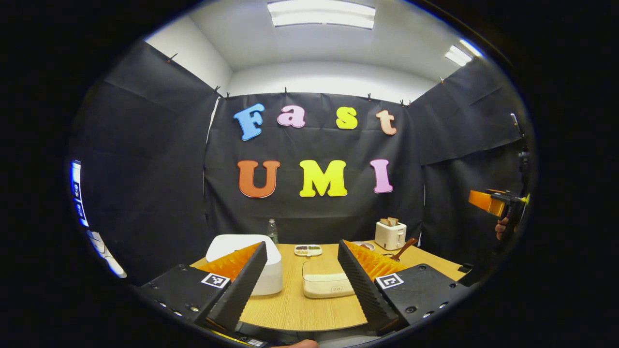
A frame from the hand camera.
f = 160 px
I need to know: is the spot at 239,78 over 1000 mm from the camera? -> Yes
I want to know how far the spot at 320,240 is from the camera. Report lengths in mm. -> 1055 mm
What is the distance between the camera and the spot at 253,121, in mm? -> 1216 mm
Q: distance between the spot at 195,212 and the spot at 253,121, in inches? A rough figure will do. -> 38 in
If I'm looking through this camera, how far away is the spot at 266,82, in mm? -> 1565 mm
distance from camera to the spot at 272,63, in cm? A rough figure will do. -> 175 cm
